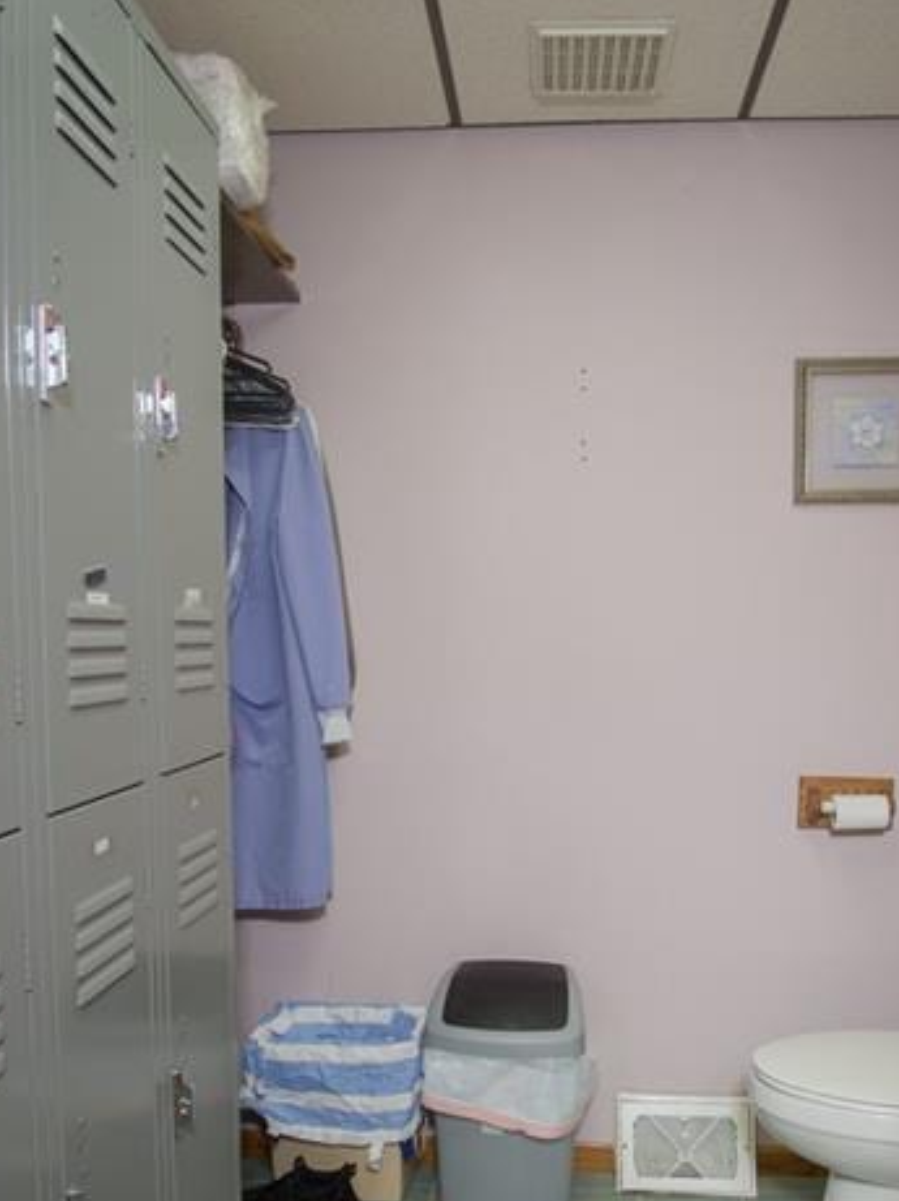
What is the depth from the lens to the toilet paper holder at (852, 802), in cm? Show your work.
Opposite edges: (796, 806), (896, 806)
Actual span parallel to the image plane: about 23.9 cm
Span in pixels = 896 - 796 = 100 px
Focal length: about 1120 px
Distance = focal length * actual span / span in pixels = 1120 * 23.9 / 100 = 267.7 cm
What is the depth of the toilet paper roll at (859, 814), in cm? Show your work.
Opposite edges: (826, 813), (893, 812)
Actual span parallel to the image plane: about 15.6 cm
Span in pixels = sqrt((893 - 826)^2 + (813 - 812)^2) = 67 px
Distance = focal length * actual span / span in pixels = 1120 * 15.6 / 67 = 260.8 cm
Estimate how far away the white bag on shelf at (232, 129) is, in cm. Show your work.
Opposite edges: (205, 52), (263, 208)
Actual span parallel to the image plane: about 30.2 cm
Span in pixels = sqrt((263 - 205)^2 + (208 - 52)^2) = 166 px
Distance = focal length * actual span / span in pixels = 1120 * 30.2 / 166 = 203.8 cm
